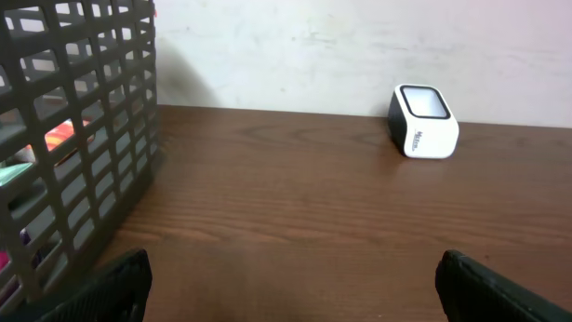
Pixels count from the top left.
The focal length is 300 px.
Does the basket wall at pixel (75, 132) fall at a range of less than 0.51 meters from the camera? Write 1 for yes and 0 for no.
1

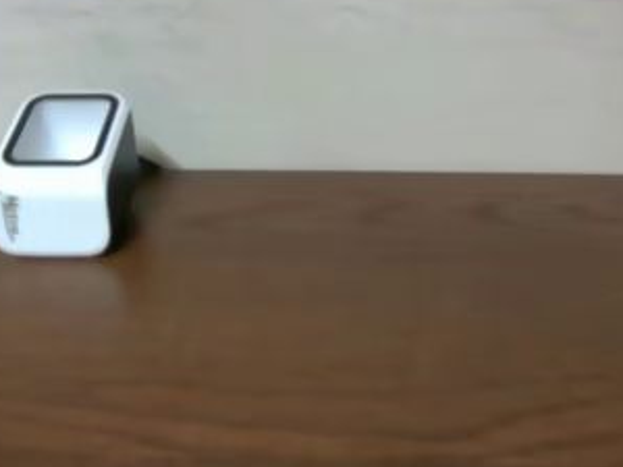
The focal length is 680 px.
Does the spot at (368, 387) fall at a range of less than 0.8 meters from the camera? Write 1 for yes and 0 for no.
1

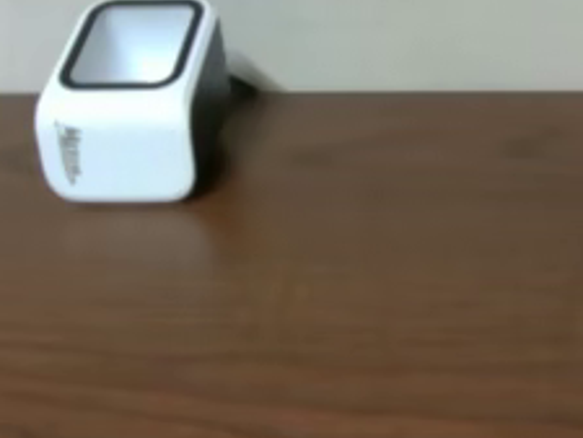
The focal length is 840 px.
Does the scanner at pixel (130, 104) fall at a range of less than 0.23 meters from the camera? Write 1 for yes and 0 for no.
0

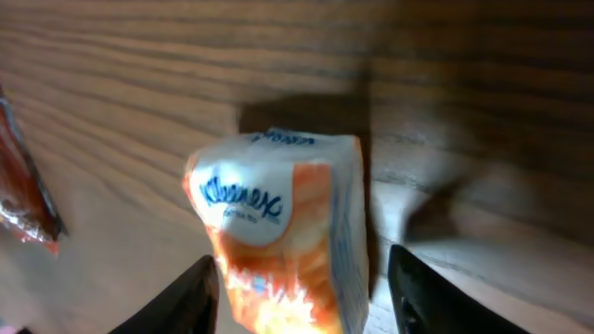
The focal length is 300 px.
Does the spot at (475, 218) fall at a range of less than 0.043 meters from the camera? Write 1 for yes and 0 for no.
0

